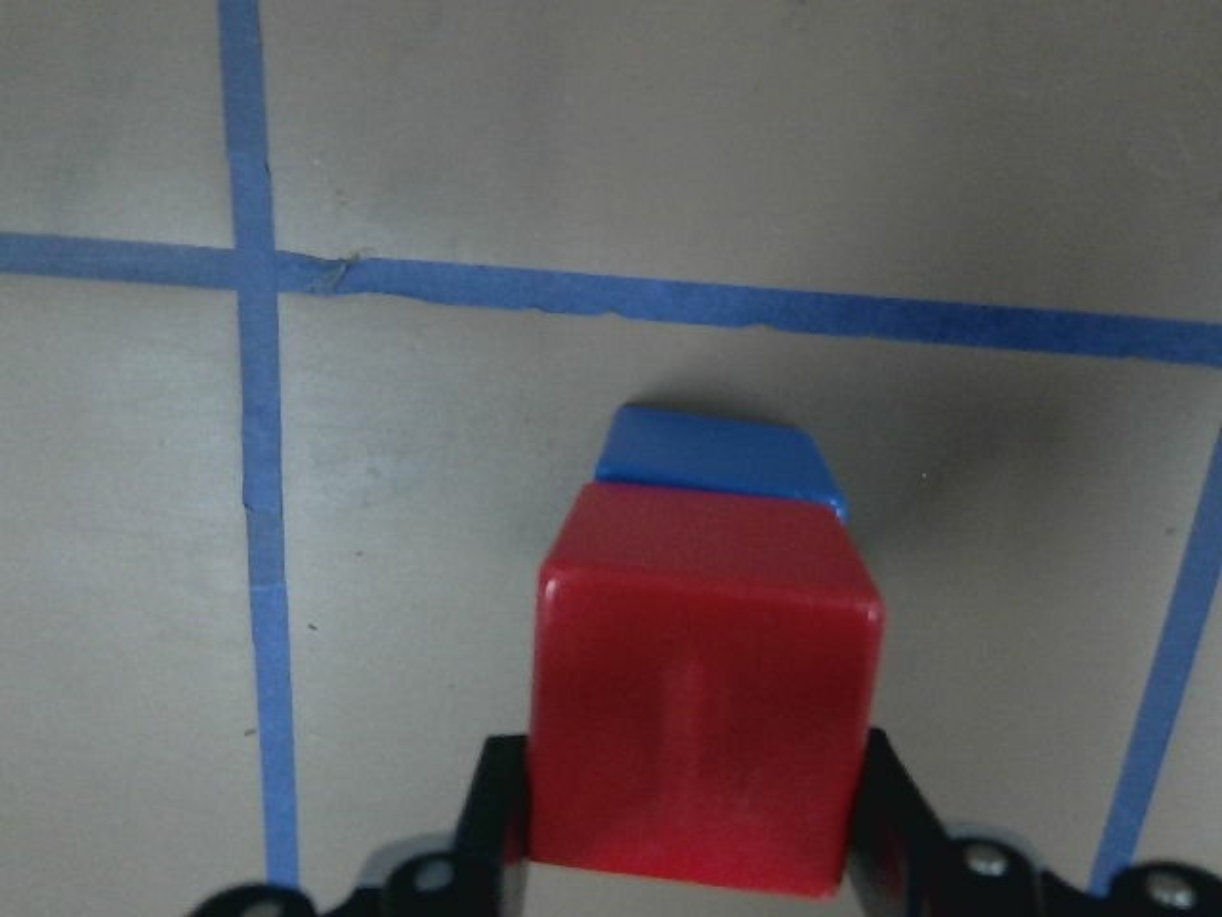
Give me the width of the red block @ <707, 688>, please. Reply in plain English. To grasp the red block @ <707, 688>, the gripper must open about 0.049 meters.
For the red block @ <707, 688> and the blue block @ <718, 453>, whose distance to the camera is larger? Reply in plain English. Depth comparison of the red block @ <707, 688> and the blue block @ <718, 453>: the farther is the blue block.
